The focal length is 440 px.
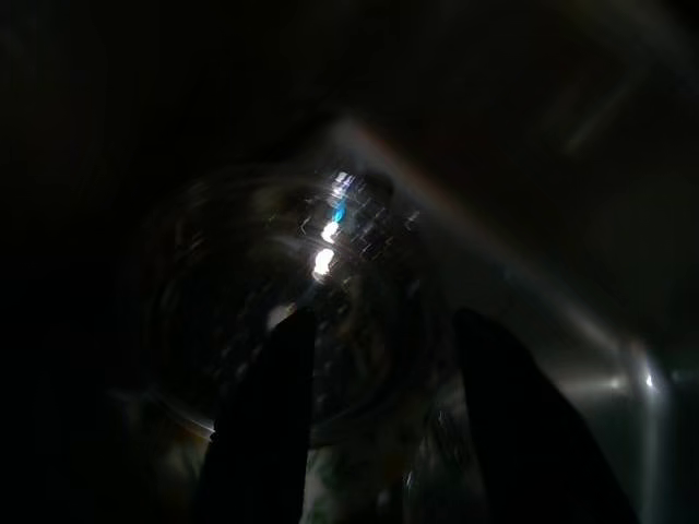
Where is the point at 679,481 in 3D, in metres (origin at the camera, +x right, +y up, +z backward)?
(0.269, -0.186, -0.358)

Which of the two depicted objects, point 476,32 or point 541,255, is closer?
point 476,32

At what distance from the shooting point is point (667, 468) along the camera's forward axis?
1.195ft

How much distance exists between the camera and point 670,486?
357mm

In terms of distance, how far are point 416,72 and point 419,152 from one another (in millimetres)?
71

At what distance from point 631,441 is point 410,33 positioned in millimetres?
380

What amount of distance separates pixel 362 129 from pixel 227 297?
0.178m

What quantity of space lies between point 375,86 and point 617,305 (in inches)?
11.23

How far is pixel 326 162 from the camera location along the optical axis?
36.2 centimetres

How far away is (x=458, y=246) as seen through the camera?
0.391 metres

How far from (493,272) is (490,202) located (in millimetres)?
65

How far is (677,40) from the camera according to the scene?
253 mm

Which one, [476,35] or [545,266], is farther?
[545,266]

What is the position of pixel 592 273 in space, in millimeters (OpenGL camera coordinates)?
(211, -17, -381)

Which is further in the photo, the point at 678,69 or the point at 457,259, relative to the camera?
the point at 457,259

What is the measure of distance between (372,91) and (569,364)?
29.2cm

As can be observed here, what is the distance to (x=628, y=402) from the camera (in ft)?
1.296

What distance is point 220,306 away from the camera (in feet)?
0.896

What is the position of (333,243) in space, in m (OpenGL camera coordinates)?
(-0.011, 0.007, -0.310)

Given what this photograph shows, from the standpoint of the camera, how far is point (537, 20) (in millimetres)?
259

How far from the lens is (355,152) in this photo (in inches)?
14.61
